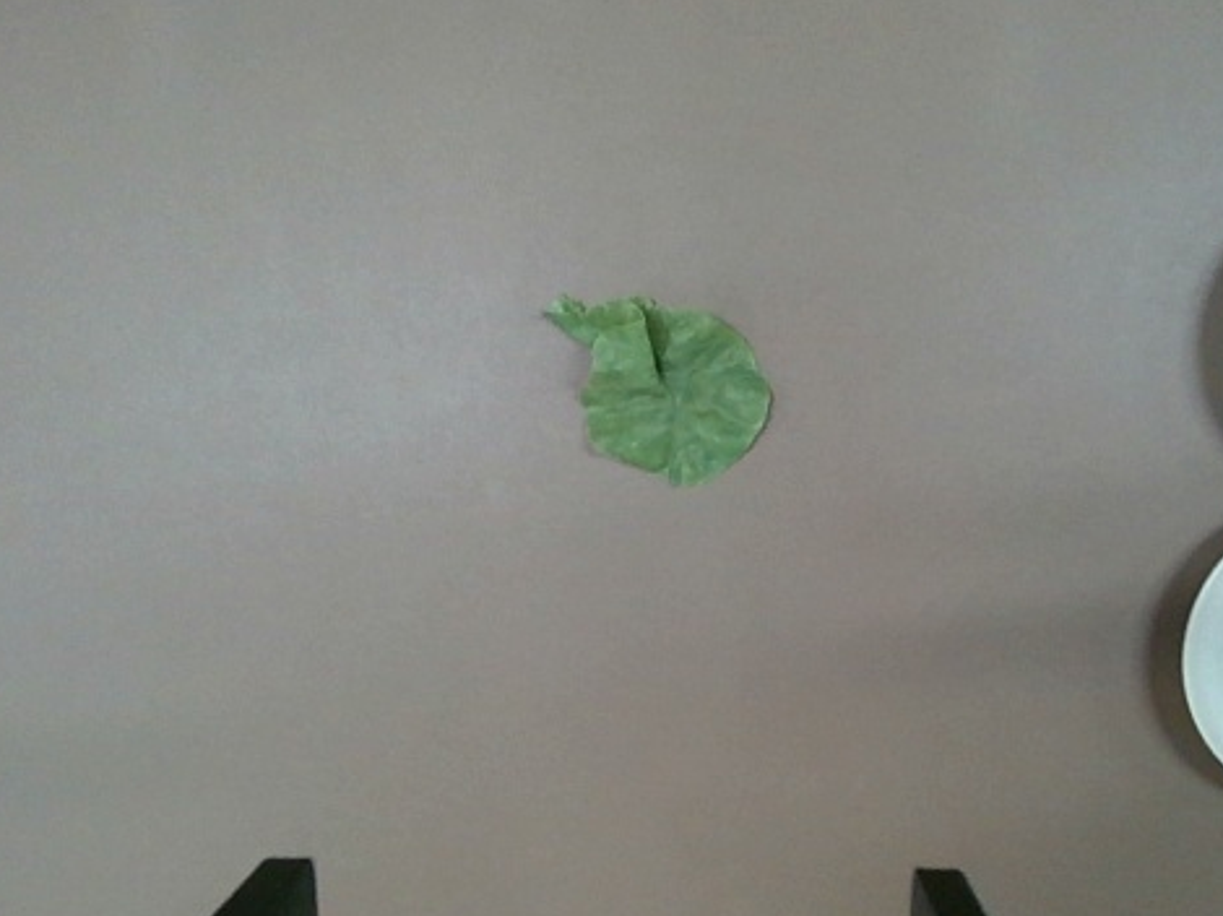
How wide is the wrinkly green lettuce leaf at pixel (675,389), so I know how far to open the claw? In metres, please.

approx. 0.110 m

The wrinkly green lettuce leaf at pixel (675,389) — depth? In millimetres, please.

approx. 627 mm

